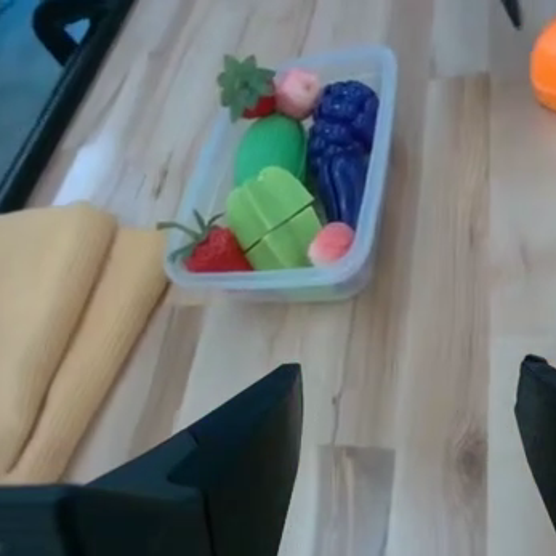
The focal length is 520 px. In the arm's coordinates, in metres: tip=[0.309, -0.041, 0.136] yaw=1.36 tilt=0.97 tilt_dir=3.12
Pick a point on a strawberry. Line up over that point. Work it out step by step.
Strawberry: pixel (212, 255)
Where the gripper would land: (471, 518)
Gap right in the picture ≈ -0.116 m
Gap up in the picture ≈ 0.125 m
Picture right, in the arm's axes = (cos(yaw), sin(yaw)) = (cos(1.36), sin(1.36)) = (0.209, 0.978)
Picture up, in the arm's axes = (-sin(yaw), cos(yaw)) = (-0.978, 0.209)
Move = gap right × picture right + gap up × picture up = -0.116 × (0.209, 0.978) + 0.125 × (-0.978, 0.209) = (-0.146, -0.087) m
Target = tip + move = (0.309, -0.041) + (-0.146, -0.087) = (0.163, -0.128) m
Distance to move = √((-0.146)² + (-0.087)²) = 0.170 m
Already lined up (within 0.02 m)? 0.170 ≥ 0.02, so no
